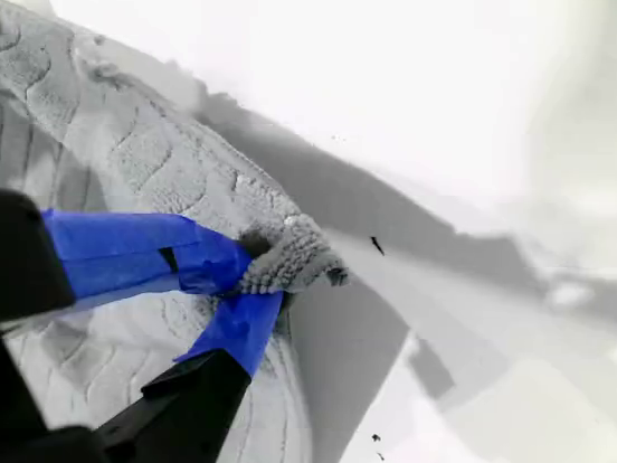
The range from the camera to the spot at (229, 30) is 195mm.
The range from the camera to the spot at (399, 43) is 162mm.
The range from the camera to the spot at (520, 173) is 152mm.
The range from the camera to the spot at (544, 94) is 143mm.
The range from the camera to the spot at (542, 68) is 142mm.
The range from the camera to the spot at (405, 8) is 159mm.
